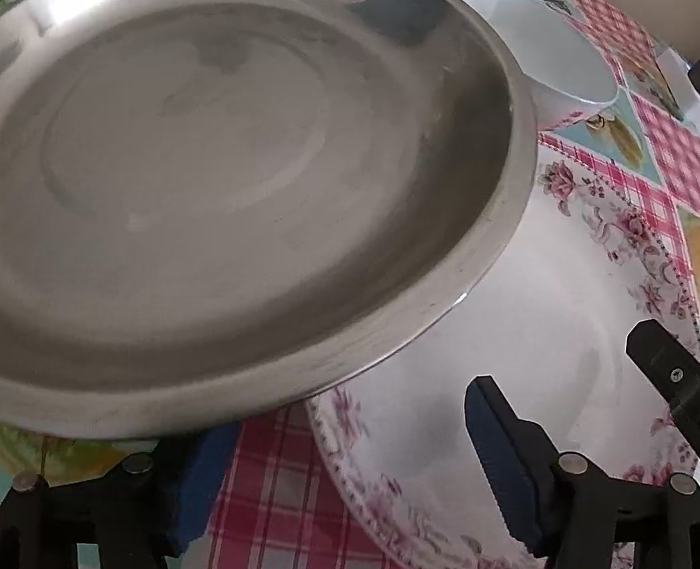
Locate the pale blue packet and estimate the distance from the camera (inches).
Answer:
This photo doesn't show any pale blue packet.
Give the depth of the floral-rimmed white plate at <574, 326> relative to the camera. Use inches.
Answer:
From the viewpoint of this photo, the floral-rimmed white plate at <574, 326> is 6.1 inches away.
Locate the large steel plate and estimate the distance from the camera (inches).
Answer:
<194, 179>, 4.7 inches
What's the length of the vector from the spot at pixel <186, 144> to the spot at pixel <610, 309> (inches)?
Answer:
Measured point to point, the spot at pixel <186, 144> and the spot at pixel <610, 309> are 7.4 inches apart.
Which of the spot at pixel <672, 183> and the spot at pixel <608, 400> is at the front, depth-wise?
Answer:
Out of the spot at pixel <672, 183> and the spot at pixel <608, 400>, closest to the camera is the spot at pixel <608, 400>.
